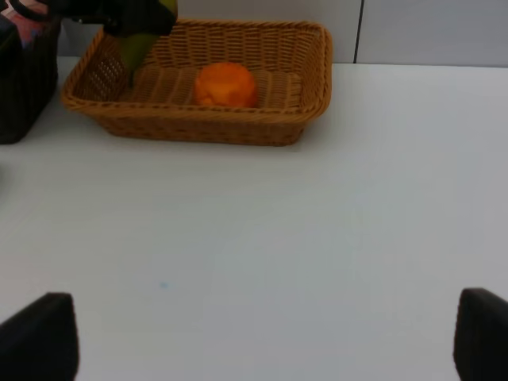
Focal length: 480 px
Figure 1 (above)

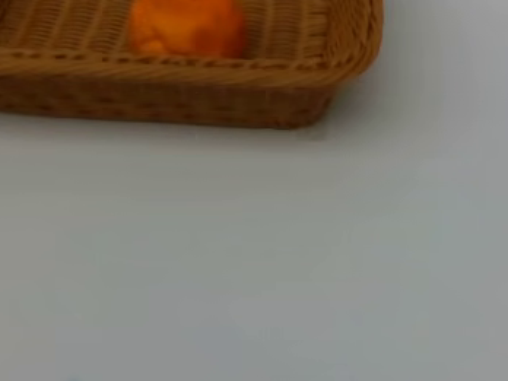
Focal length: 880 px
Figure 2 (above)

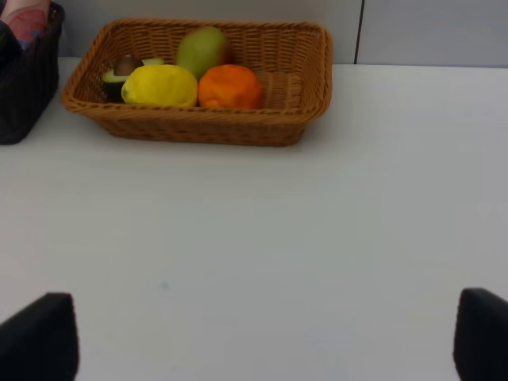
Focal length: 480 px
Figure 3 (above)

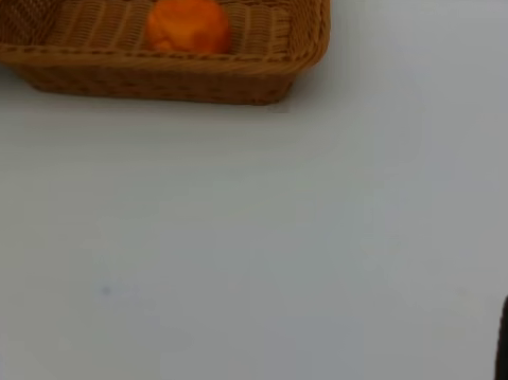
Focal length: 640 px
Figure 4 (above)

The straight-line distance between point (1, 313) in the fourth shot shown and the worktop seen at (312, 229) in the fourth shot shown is 22.1 cm.
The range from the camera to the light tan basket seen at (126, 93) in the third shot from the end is 53.7 cm.
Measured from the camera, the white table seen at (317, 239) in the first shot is 46.7 cm away.
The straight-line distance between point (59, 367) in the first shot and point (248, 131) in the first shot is 44.3 cm.
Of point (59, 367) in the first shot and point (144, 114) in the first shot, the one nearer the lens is point (59, 367) in the first shot.
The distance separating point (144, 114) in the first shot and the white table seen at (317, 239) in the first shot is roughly 22.2 cm.
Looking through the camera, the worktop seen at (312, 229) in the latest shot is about 47.1 cm away.
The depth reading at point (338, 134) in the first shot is 57.6 cm.
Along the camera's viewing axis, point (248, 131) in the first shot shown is 53.5 cm out.
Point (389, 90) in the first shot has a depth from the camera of 63.5 cm.
